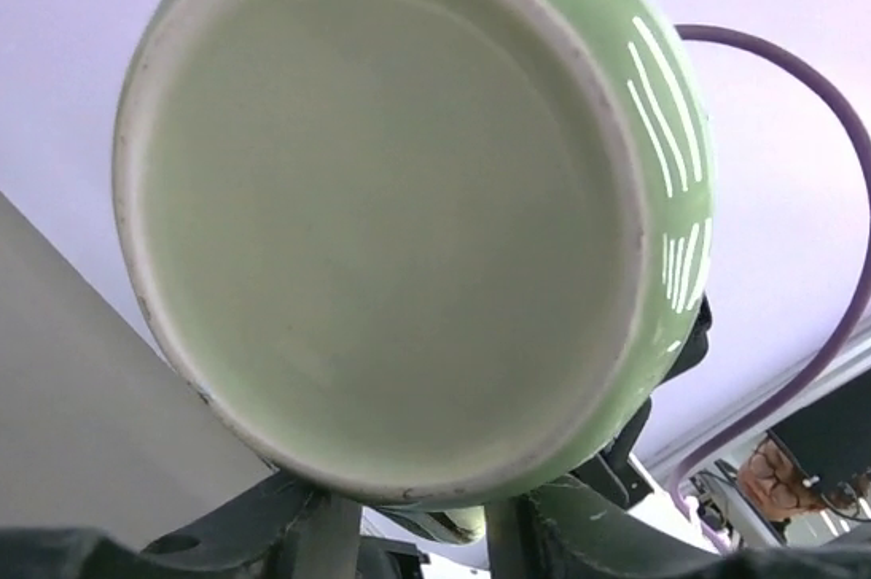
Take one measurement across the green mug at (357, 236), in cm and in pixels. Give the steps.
True span ≈ 9.1 cm
Opposite edges: (120, 236), (710, 236)
Span in pixels = 710 − 120 = 590 px
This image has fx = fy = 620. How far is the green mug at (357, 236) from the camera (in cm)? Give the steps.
Depth = focal length × true span / span in pixels = 620 × 9.1 / 590 = 9.6 cm
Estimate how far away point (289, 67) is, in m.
0.09
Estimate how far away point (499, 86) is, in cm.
8.0
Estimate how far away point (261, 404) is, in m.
0.10
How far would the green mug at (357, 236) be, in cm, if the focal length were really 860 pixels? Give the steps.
Depth = focal length × true span / span in pixels = 860 × 9.1 / 590 = 13.3 cm
